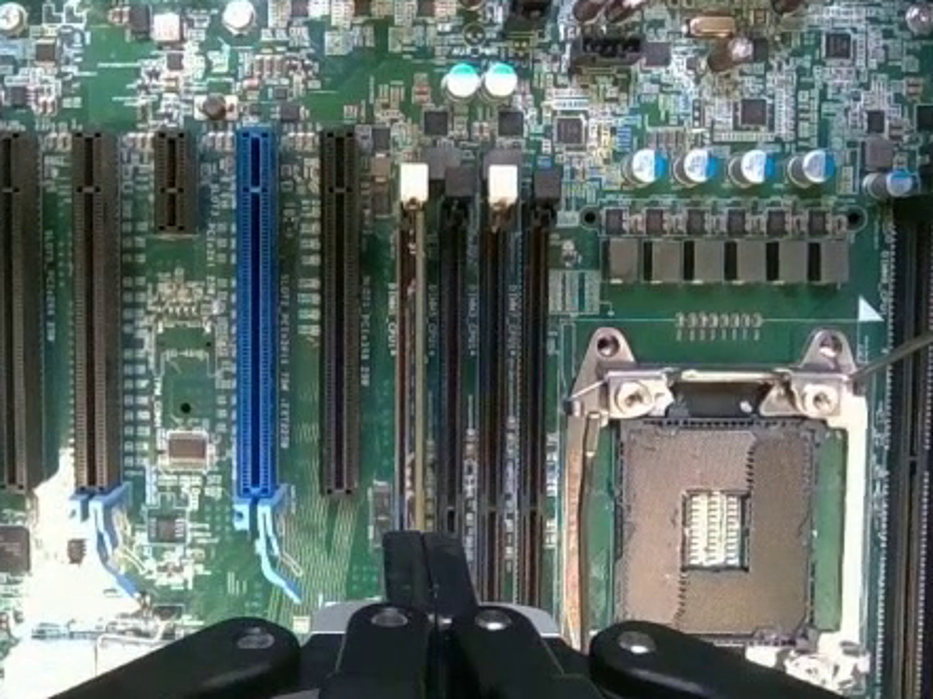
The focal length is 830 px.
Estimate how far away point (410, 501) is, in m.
0.212
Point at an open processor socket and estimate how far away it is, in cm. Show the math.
Position in the image: (718, 518)
Edge pixels: (567, 506), (865, 512)
Span in pixels = sqrt((865 - 567)**2 + (512 - 506)**2) = 298 px
True span ~ 7.6 cm
Depth = focal length * true span / span in pixels = 830 * 7.6 / 298 = 21.2 cm
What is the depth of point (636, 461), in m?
0.210
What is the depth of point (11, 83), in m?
0.212
